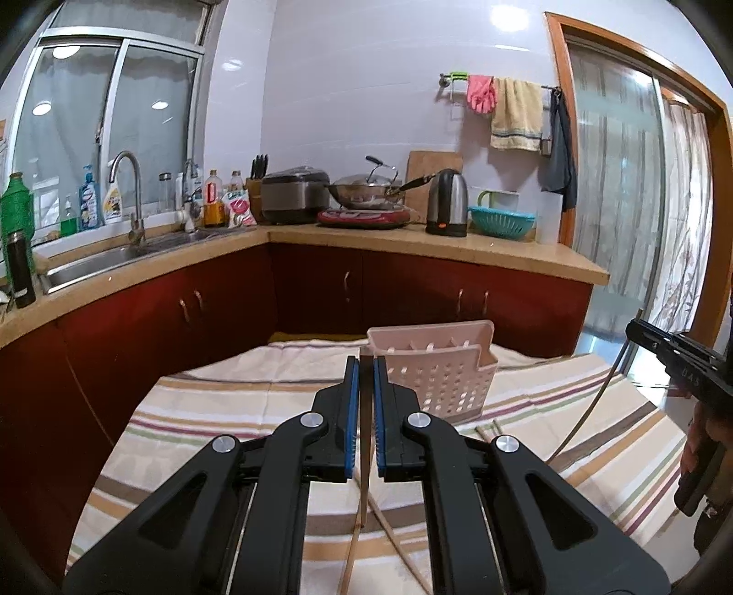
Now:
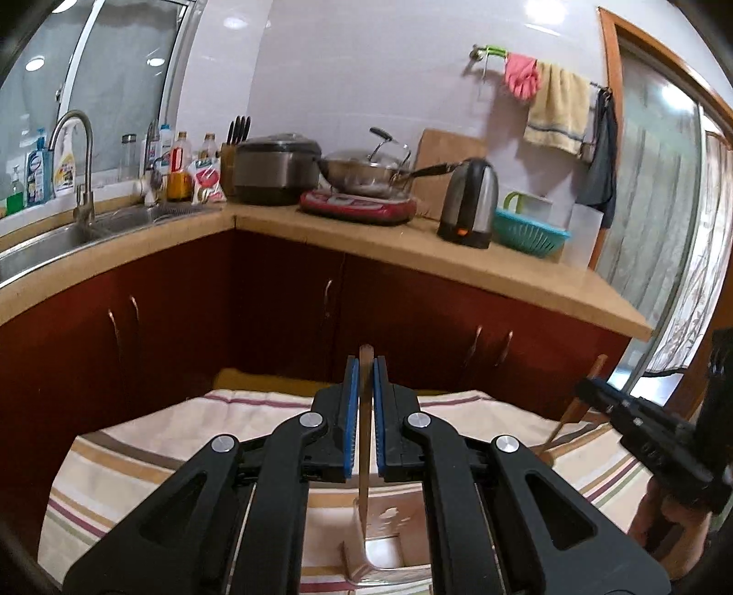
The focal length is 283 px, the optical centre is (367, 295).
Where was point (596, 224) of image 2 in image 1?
[558, 205]
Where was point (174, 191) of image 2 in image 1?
[211, 219]
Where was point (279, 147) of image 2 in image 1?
[296, 178]
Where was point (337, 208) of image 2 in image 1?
[347, 220]
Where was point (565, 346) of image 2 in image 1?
[534, 298]
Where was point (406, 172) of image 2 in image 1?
[397, 187]
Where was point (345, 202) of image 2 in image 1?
[353, 215]
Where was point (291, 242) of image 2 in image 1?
[316, 247]
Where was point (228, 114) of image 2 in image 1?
[246, 150]
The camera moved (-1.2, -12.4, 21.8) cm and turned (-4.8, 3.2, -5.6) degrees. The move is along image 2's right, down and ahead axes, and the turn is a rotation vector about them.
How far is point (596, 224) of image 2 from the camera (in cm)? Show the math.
Match in image 1: (558, 205)
Lens distortion: too large to triangulate
Depth by eye ≈ 66.4 cm
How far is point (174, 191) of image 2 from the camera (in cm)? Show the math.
Match in image 1: (211, 219)
Lens distortion: too large to triangulate
Depth by eye ≈ 81.8 cm
